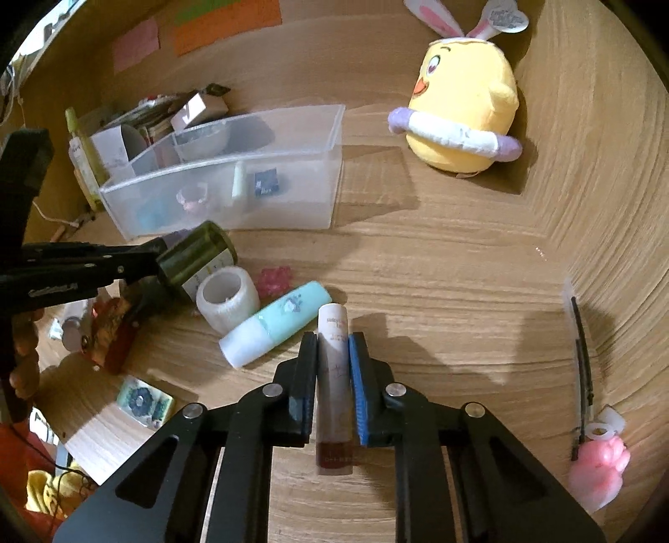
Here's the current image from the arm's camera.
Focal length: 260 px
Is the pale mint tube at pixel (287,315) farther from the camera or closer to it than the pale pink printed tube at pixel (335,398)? farther
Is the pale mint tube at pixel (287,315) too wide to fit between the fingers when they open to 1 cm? yes
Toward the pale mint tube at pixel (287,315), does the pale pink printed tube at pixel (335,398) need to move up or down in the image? up
